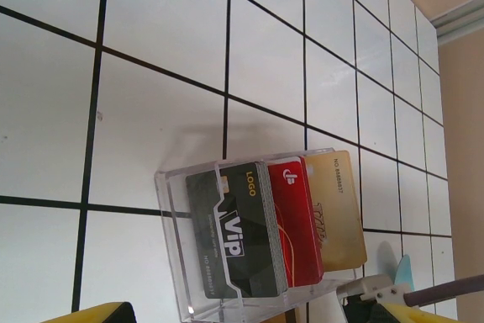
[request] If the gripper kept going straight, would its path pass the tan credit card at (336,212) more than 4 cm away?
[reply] yes
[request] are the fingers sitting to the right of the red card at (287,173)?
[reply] no
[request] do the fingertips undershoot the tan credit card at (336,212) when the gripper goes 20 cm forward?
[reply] no
